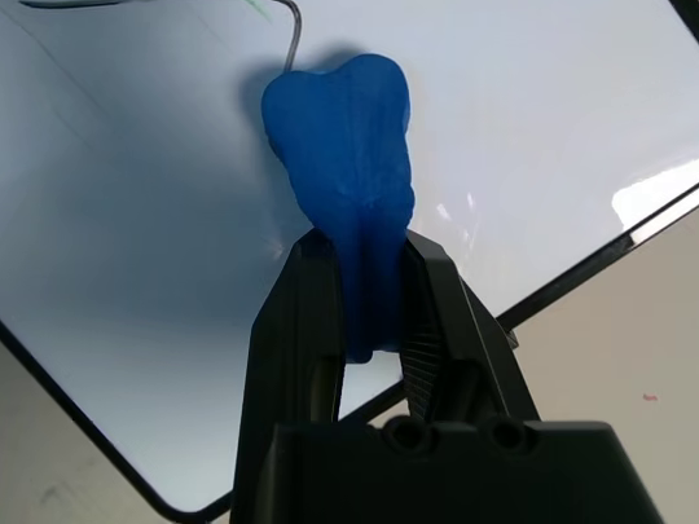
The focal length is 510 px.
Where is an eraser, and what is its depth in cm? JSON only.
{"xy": [339, 168], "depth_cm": 12.3}
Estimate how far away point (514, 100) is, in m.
0.163
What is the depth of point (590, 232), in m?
0.174
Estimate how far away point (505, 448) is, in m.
0.066
